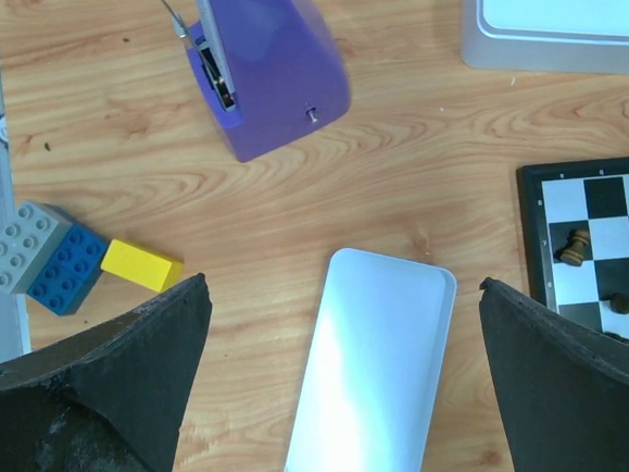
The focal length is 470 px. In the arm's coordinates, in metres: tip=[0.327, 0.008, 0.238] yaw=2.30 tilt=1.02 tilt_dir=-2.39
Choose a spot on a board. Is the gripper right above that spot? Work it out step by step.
Board: at (607, 197)
Spot straight below the gripper: (355, 290)
Gap right in the image ≈ 0.196 m
Gap up in the image ≈ 0.074 m
Image right, in the arm's axes = (cos(yaw), sin(yaw)) = (cos(2.30), sin(2.30)) = (-0.666, 0.746)
Image up, in the arm's axes = (-sin(yaw), cos(yaw)) = (-0.746, -0.666)
Move = gap right × image right + gap up × image up = 0.196 × (-0.666, 0.746) + 0.074 × (-0.746, -0.666) = (-0.186, 0.097) m
Goal = tip + move = (0.327, 0.008) + (-0.186, 0.097) = (0.141, 0.105) m
Length of the move = √((-0.186)² + 0.097²) = 0.210 m
Lined up (within 0.02 m)? 0.210 ≥ 0.02, so no
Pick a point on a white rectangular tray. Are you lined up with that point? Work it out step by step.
White rectangular tray: at (365, 409)
Spot straight below the gripper: (355, 290)
Gap right in the image ≈ 0.009 m
Gap up in the image ≈ -0.092 m
Image right, in the arm's axes = (cos(yaw), sin(yaw)) = (cos(2.30), sin(2.30)) = (-0.666, 0.746)
Image up, in the arm's axes = (-sin(yaw), cos(yaw)) = (-0.746, -0.666)
Move = gap right × image right + gap up × image up = 0.009 × (-0.666, 0.746) + (-0.092) × (-0.746, -0.666) = (0.063, 0.068) m
Goal = tip + move = (0.327, 0.008) + (0.063, 0.068) = (0.390, 0.076) m
Length of the move = √(0.063² + 0.068²) = 0.093 m
Lined up (within 0.02 m)? 0.093 ≥ 0.02, so no
